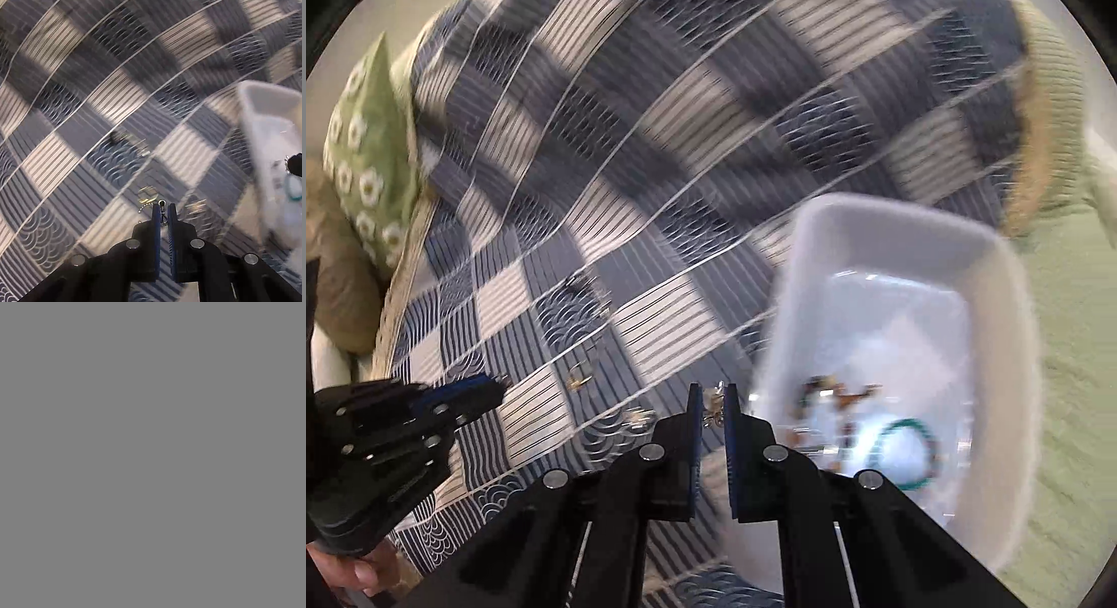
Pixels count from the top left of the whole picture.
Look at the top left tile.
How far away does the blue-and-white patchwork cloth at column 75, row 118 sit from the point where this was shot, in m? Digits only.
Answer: 0.272
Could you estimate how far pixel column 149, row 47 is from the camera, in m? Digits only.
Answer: 0.224
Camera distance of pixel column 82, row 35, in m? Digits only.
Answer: 0.189
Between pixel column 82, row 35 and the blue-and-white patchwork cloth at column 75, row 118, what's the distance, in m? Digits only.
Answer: 0.136
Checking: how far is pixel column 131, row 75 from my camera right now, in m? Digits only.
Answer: 0.256
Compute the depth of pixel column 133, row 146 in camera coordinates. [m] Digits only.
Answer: 0.264
